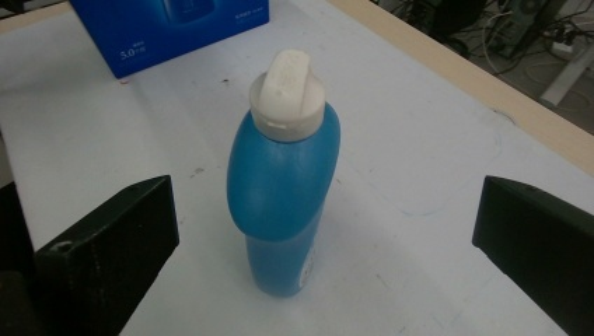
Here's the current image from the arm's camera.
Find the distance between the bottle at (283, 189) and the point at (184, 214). 0.201 metres
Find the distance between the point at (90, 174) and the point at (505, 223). 0.366 metres
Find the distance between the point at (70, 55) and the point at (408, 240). 0.507 metres
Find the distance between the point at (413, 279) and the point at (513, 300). 0.085 metres
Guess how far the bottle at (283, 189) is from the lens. 0.131 metres
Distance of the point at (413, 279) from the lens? 0.268 metres
